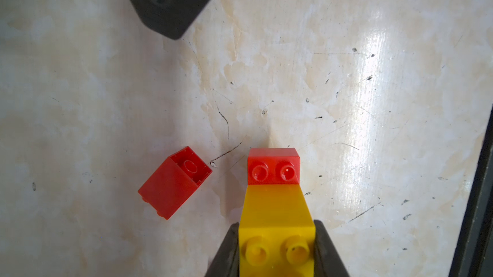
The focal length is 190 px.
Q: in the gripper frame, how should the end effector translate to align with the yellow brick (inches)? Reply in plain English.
Slide 0.1in to the right and 0.8in up.
